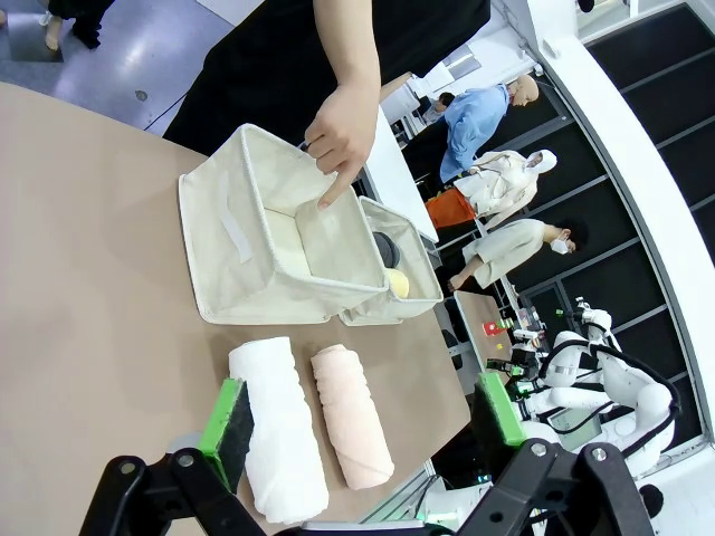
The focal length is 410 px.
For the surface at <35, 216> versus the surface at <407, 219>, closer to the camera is the surface at <35, 216>.
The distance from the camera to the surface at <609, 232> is 134 inches.
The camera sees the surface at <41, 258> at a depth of 12 inches.
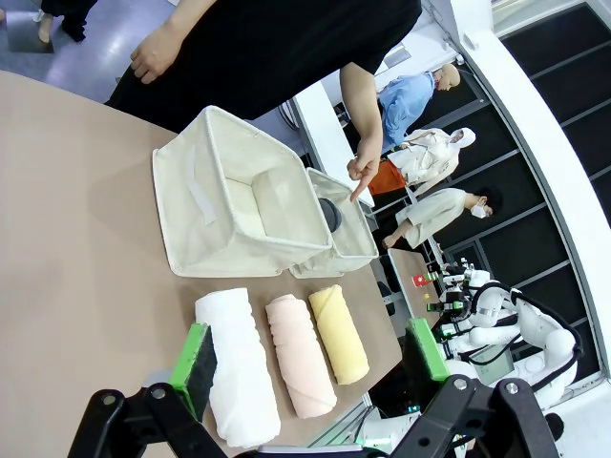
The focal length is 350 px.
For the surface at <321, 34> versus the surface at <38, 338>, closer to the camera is the surface at <38, 338>.
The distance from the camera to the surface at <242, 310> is 18 inches.
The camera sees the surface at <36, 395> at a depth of 9 inches.
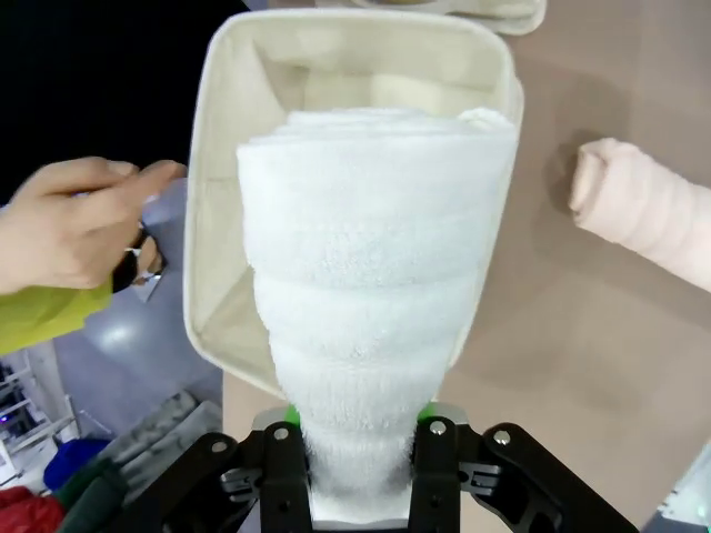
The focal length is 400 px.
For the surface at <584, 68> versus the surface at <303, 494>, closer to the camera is the surface at <303, 494>.
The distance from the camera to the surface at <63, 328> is 49 inches.
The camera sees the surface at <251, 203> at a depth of 3 inches.
